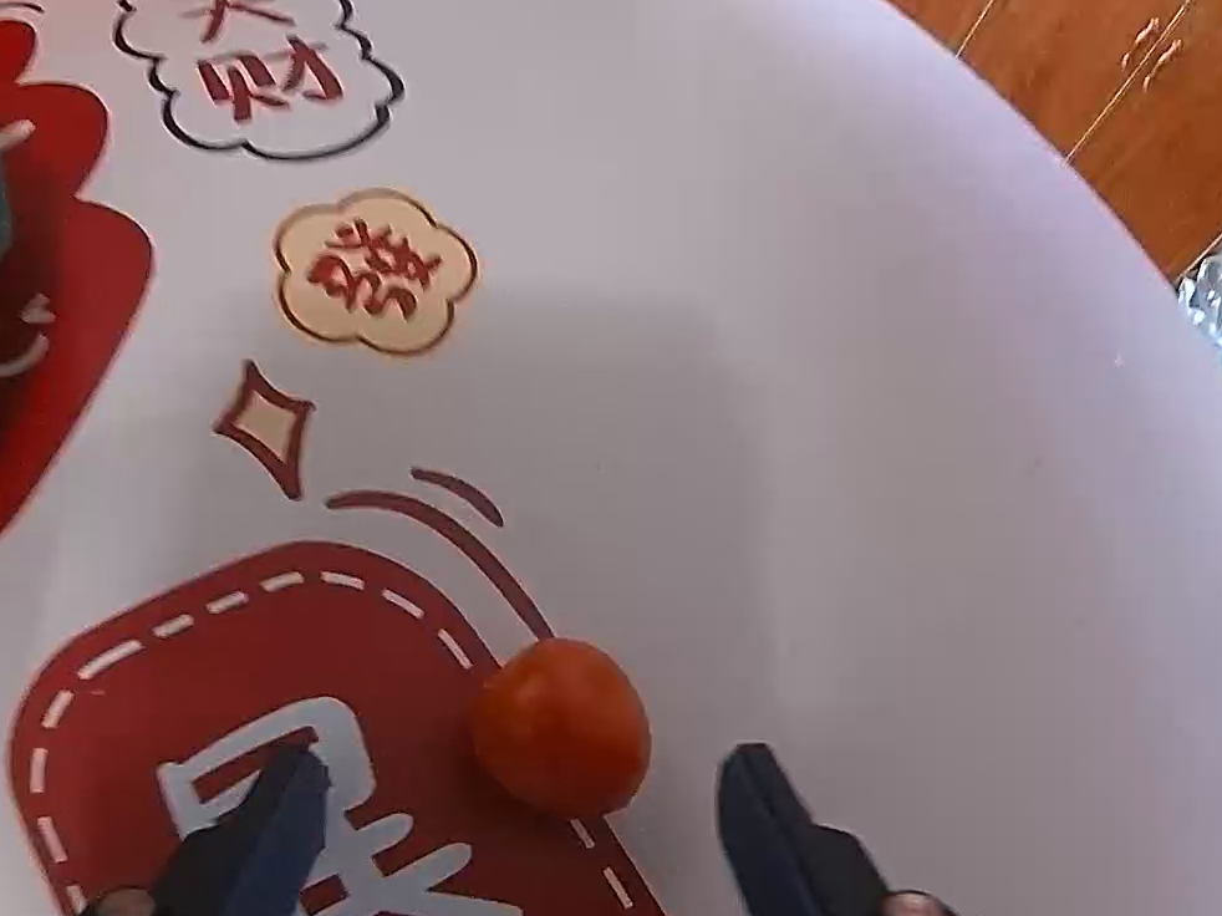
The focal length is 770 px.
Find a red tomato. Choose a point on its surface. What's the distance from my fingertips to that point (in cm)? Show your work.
Where the fingertips would meet: pixel (511, 764), depth ~ 13.1 cm
Red tomato: pixel (563, 729), depth ~ 11.6 cm
Ahead = object depth - fingertip depth = 11.6 - 13.1 = -1.5 cm
Right of the fingertips ~ 0.8 cm
Down from the fingertips ~ -0.9 cm
Distance = sqrt(ahead**2 + right**2 + down**2) = sqrt((-1.5)**2 + 0.8**2 + (-0.9)**2) = 1.9 cm
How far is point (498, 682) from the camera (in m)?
0.12
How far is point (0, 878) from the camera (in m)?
0.11
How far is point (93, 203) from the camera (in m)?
0.17
